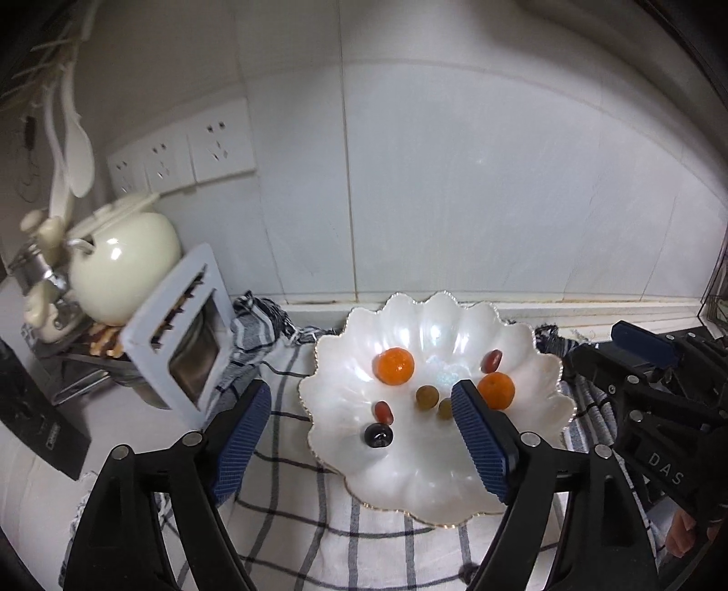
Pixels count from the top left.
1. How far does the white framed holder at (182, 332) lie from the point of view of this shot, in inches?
10.2 inches.
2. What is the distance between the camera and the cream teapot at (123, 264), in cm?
20.7 centimetres.
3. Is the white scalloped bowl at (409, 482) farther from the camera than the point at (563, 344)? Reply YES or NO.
NO.
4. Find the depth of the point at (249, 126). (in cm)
24.7 centimetres.
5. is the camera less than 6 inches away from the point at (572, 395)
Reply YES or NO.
NO.
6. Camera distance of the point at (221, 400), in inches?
11.5 inches.
